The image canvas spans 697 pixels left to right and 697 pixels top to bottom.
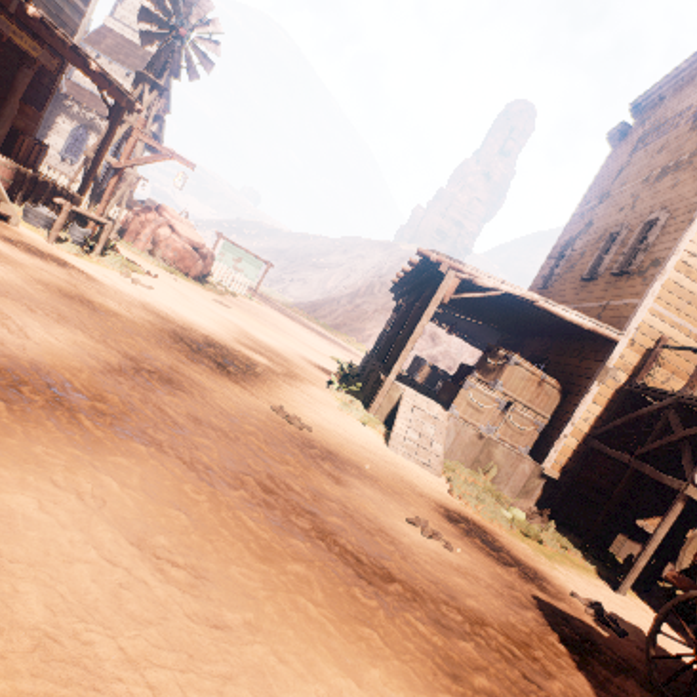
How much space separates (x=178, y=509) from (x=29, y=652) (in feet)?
5.76

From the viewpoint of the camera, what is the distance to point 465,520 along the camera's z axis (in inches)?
328

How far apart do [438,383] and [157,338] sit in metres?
15.8

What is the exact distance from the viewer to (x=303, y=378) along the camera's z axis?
1378cm

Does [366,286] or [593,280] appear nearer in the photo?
[593,280]

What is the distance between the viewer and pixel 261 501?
479 centimetres

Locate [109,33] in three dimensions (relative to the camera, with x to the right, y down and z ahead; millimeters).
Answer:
(-13864, -17976, 38238)

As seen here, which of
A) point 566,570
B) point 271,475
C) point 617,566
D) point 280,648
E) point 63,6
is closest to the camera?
point 280,648

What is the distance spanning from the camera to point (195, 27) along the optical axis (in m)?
21.4

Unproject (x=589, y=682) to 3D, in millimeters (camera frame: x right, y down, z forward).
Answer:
(1980, 2756, 4670)

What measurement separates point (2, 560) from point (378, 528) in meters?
3.78

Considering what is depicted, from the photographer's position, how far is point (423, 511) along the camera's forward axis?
7.47 metres

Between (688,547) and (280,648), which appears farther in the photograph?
(688,547)

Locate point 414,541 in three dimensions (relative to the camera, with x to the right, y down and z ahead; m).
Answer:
(0.67, 1.98, 5.97)

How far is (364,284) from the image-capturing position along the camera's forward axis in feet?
220

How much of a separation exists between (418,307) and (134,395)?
10660mm

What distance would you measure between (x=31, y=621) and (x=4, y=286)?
5.94 meters

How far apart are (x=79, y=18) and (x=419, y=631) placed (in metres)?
17.4

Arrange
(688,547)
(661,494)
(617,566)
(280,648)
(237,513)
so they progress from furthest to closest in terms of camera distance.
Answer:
(661,494)
(617,566)
(688,547)
(237,513)
(280,648)

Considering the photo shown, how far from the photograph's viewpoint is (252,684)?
254cm

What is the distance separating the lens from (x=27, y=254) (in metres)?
10.1

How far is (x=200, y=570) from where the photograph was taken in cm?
327

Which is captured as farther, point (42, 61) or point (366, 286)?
point (366, 286)
